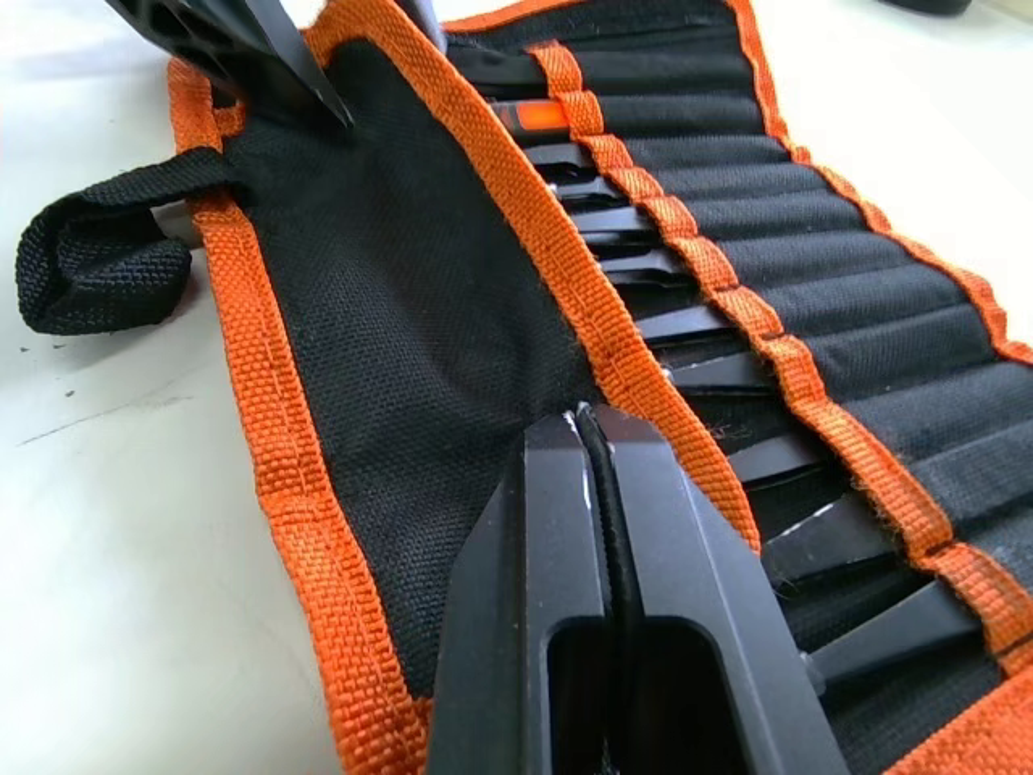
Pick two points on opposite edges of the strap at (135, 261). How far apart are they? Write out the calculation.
Actual span ≈ 2.6 cm
Edge pixels: (108, 182), (156, 322)
Span in the image = √((156 − 108)² + (322 − 182)²) = 148 px
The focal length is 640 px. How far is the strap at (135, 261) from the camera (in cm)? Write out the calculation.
Depth = focal length × actual span ÷ span in the image = 640 × 2.6 ÷ 148 = 11.2 cm
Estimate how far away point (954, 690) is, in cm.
8.8
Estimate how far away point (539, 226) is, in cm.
12.4
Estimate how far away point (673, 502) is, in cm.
6.9
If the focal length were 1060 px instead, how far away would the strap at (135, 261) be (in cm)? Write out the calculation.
Depth = focal length × actual span ÷ span in the image = 1060 × 2.6 ÷ 148 = 18.6 cm
